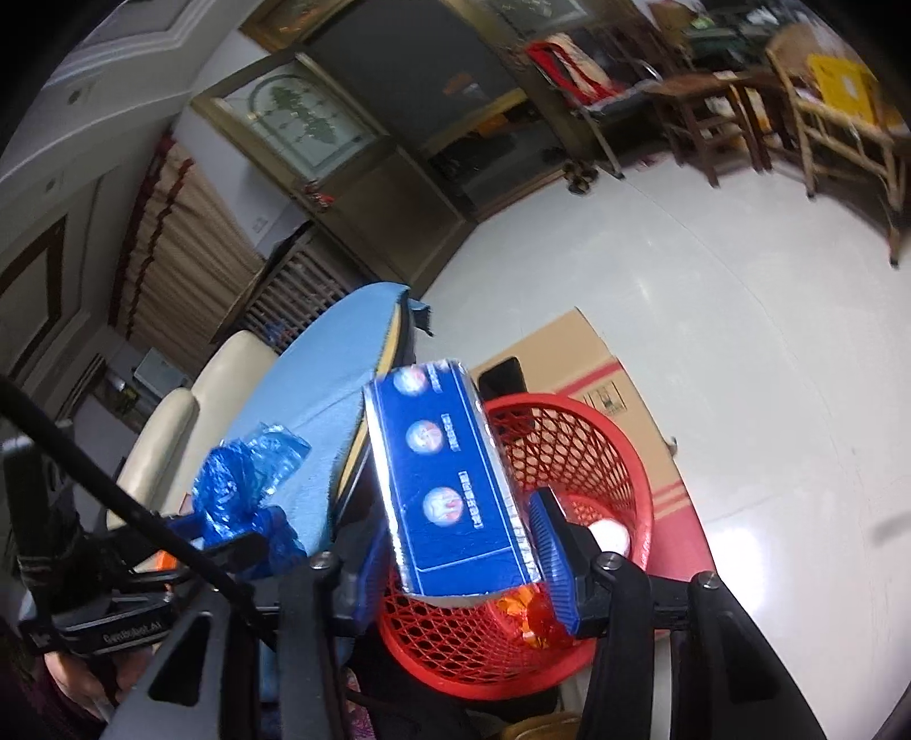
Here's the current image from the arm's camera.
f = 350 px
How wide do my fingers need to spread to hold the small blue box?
3.8 centimeters
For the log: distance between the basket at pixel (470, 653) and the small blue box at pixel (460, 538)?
21.4 centimeters
